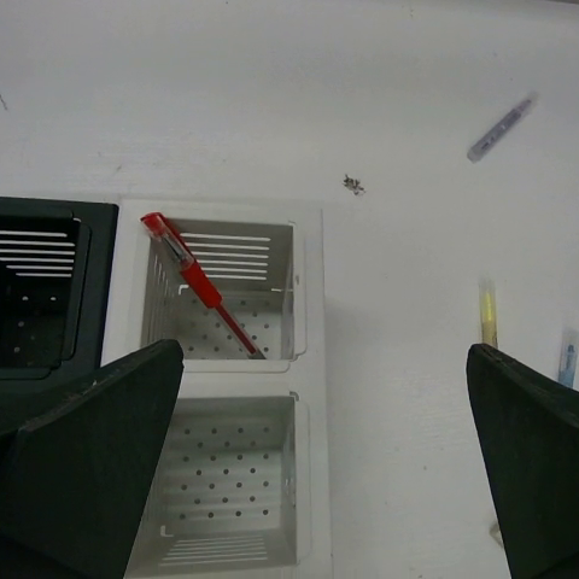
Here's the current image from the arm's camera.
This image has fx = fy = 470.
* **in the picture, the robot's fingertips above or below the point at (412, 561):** above
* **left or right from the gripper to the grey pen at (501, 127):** right
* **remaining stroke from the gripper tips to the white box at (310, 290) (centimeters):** 7.7
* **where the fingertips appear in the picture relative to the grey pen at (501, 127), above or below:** below
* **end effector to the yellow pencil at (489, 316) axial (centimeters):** 16.4
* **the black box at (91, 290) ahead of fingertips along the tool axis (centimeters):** 6.4
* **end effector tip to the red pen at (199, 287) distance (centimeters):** 13.4
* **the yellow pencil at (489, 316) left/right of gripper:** right
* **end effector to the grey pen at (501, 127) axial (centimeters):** 34.4
